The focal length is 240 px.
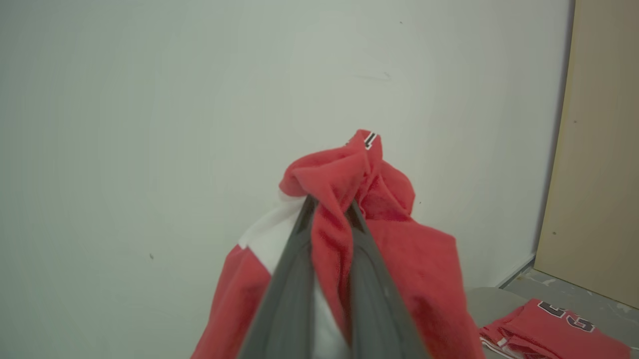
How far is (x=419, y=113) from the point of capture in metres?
0.57

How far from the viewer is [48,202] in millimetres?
277

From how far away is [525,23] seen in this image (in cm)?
76.8

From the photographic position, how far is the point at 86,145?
289 millimetres

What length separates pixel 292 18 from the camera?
38.7 cm

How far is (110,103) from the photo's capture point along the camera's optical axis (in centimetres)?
29.2

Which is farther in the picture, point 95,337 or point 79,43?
point 95,337

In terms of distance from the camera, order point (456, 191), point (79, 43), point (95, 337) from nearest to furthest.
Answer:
point (79, 43) < point (95, 337) < point (456, 191)

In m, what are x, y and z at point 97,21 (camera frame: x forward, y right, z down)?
(0.270, -0.263, -0.199)

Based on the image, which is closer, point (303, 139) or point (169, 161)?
point (169, 161)

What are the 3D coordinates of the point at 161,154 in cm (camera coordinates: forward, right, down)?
(33.3, -21.9, -4.7)

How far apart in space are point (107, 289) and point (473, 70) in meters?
0.93

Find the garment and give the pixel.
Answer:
(425,269)

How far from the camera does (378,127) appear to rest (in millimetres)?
519

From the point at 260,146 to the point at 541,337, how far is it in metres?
0.62

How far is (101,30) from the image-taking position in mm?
274

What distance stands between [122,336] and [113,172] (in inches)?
9.44

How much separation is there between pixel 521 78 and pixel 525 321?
79.6 centimetres
